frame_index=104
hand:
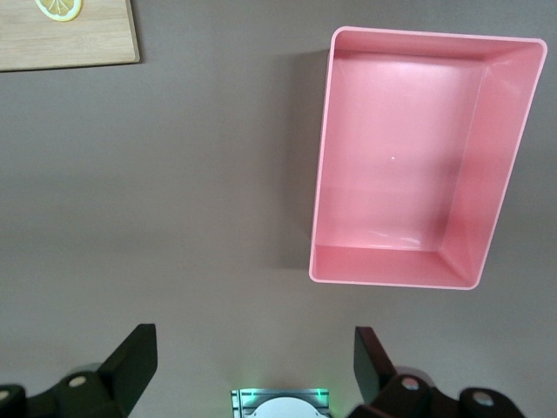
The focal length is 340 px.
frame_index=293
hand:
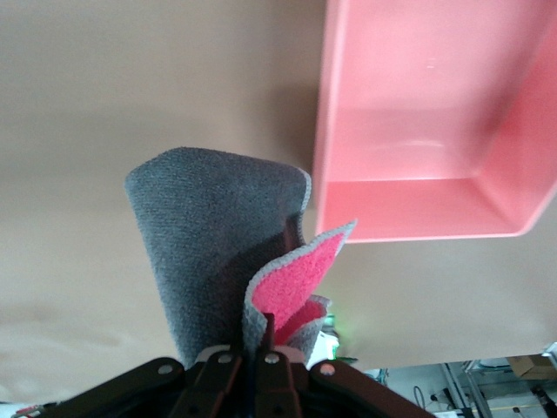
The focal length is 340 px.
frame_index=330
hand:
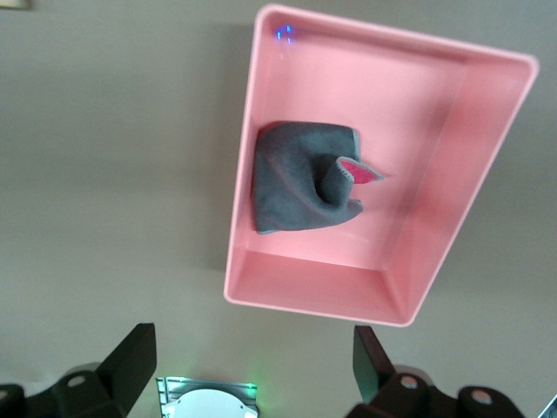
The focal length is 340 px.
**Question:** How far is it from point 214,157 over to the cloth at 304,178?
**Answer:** 126 millimetres

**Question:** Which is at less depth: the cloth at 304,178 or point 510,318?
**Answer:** the cloth at 304,178

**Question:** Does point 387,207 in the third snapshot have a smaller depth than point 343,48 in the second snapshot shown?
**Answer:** no

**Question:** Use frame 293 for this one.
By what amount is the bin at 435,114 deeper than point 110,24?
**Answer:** 80 millimetres

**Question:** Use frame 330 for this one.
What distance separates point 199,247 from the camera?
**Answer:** 499 millimetres

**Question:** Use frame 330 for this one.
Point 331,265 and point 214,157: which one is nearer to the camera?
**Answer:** point 214,157

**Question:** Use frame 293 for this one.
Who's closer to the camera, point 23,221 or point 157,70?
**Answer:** point 157,70

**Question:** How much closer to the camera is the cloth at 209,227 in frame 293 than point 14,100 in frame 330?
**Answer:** 237 millimetres

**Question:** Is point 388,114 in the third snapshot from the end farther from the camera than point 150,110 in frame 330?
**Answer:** yes

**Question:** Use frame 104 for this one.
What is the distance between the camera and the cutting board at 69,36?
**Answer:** 448 millimetres

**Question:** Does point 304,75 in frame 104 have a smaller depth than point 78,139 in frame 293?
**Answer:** no

